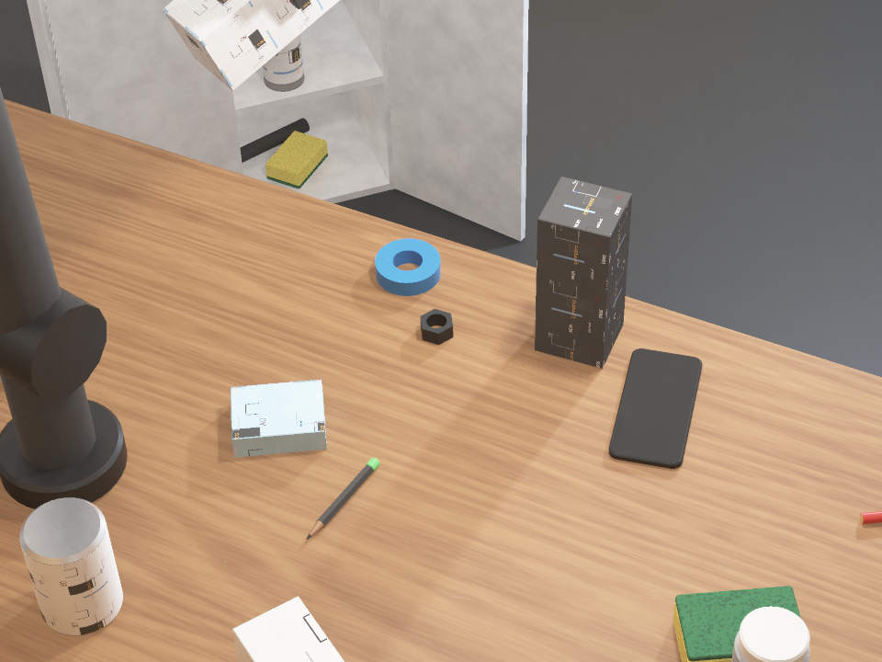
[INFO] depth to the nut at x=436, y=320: 6.2 ft
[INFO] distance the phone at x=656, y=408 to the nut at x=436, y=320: 0.8 ft
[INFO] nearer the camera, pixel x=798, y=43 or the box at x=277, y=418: the box at x=277, y=418
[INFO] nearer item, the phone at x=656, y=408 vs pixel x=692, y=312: the phone at x=656, y=408
